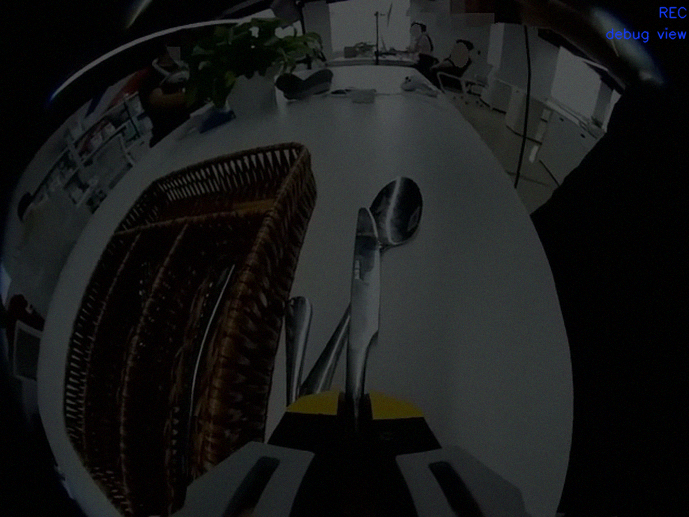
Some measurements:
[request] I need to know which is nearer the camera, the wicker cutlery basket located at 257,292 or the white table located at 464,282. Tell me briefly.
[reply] That would be the wicker cutlery basket.
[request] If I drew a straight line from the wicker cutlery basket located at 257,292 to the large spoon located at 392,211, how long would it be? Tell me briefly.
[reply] The distance is about 4.6 inches.
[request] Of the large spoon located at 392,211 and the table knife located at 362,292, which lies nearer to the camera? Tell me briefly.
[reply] It looks like the table knife is nearer.
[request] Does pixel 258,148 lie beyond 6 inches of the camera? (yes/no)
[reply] Yes
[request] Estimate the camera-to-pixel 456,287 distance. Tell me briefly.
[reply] That's 6.0 inches.
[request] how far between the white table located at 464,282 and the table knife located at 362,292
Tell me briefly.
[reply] It comes to 3.0 inches.
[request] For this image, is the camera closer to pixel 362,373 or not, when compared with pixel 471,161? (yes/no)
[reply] Yes
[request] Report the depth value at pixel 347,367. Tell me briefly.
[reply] The depth is 4.8 inches.
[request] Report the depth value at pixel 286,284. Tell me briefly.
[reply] About 6.1 inches.
